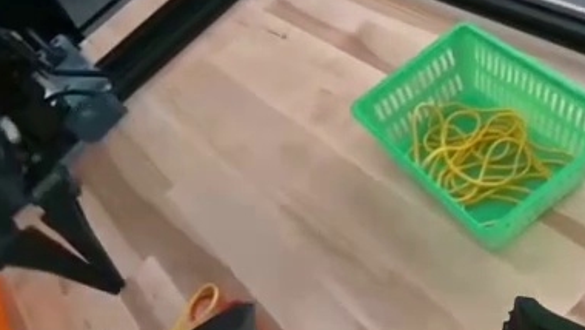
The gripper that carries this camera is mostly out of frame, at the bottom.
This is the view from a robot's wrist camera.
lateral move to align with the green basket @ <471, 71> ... Right 3.7 inches.
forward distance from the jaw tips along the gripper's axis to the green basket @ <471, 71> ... 12.7 inches.
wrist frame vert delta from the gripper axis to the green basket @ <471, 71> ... Up 1.5 inches.
